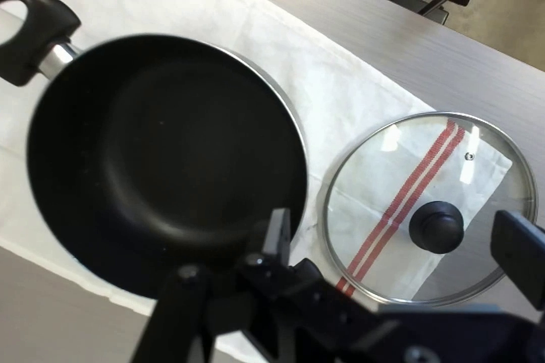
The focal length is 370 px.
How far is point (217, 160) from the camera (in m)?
0.42
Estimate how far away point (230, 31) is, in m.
0.39
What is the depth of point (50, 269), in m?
0.47
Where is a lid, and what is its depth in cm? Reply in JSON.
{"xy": [436, 172], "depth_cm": 42.8}
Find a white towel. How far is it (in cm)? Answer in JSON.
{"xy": [346, 99], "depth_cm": 40.8}
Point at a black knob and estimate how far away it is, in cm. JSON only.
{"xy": [436, 225], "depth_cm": 39.3}
